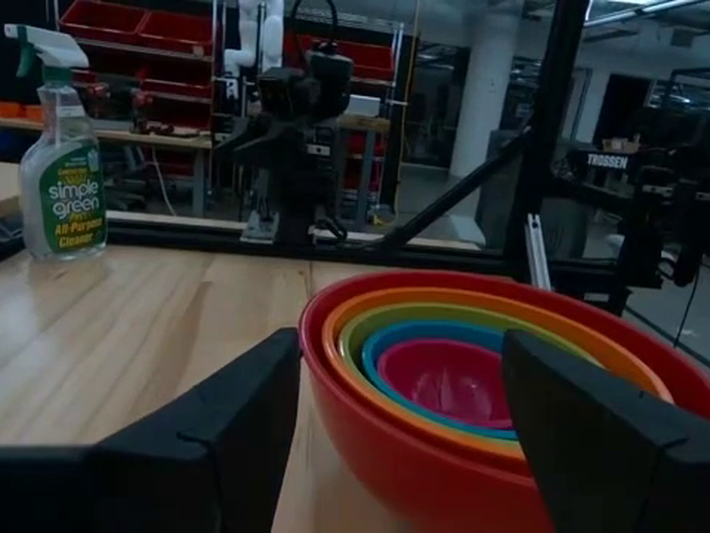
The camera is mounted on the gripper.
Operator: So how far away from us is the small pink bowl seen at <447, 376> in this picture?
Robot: approximately 36.8 cm
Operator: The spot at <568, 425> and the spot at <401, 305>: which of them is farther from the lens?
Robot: the spot at <401, 305>
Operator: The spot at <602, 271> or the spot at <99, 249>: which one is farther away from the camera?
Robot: the spot at <602, 271>
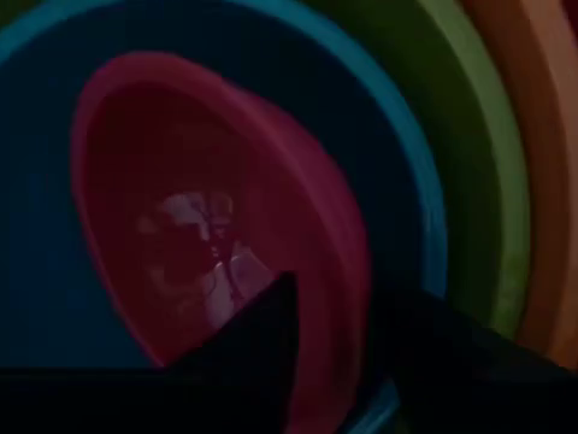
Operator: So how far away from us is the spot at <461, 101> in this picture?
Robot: approximately 8.5 cm
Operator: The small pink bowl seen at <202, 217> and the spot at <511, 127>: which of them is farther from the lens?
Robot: the small pink bowl seen at <202, 217>
